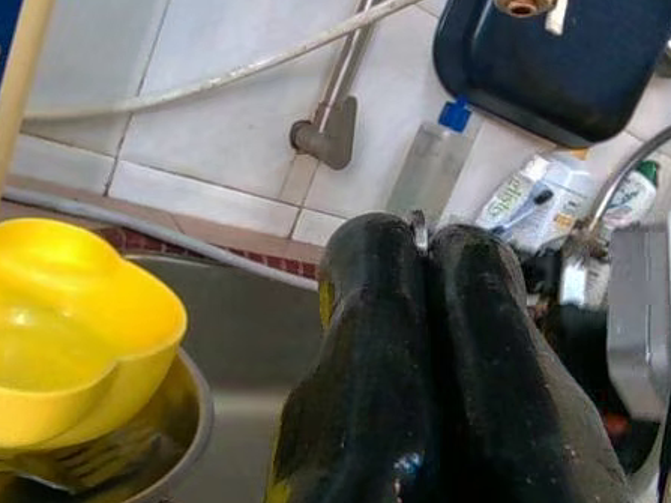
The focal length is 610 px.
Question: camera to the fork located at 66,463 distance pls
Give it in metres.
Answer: roughly 0.228m

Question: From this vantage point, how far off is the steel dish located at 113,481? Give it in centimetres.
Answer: roughly 23.0cm

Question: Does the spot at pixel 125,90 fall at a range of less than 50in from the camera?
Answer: yes

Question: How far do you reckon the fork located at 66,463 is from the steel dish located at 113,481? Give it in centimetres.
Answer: roughly 1.8cm

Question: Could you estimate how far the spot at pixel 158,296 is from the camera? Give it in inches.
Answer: roughly 10.8in

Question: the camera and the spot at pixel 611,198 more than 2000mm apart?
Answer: no

